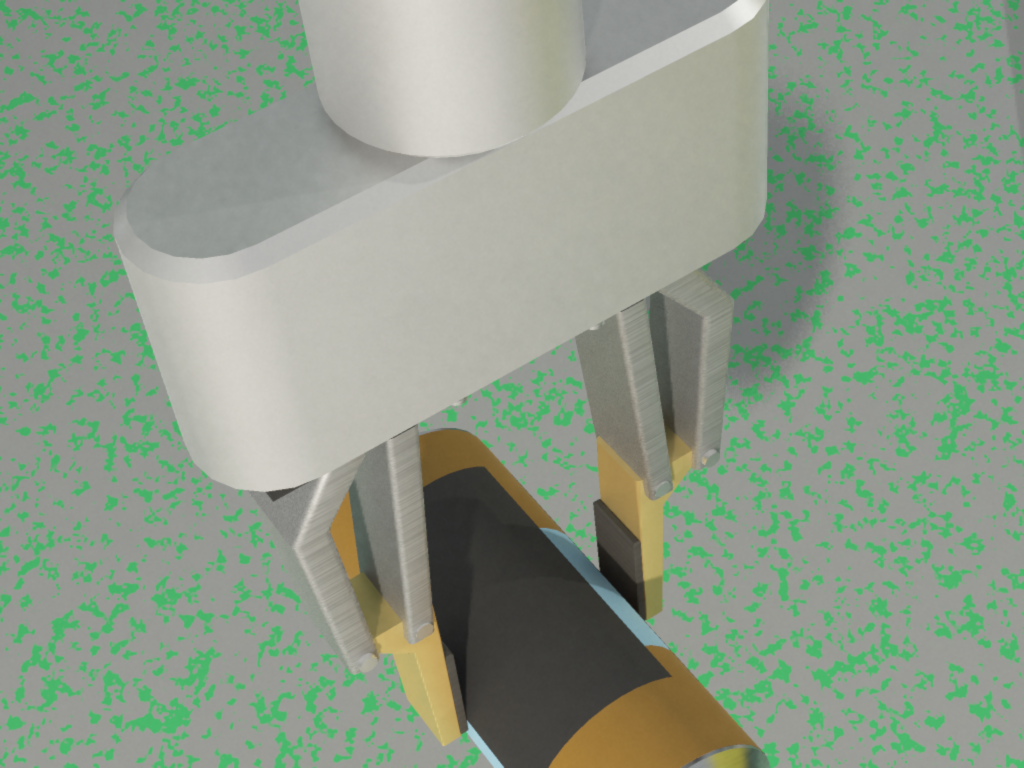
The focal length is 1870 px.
Query: Give me the depth of the surface at <331, 403>. (in m)
Result: 0.351
Query: How far from the camera would you say the surface at <660, 596> is (m)?
Result: 0.485
Query: Depth estimate for the surface at <296, 230>, please. (in m)
Result: 0.323
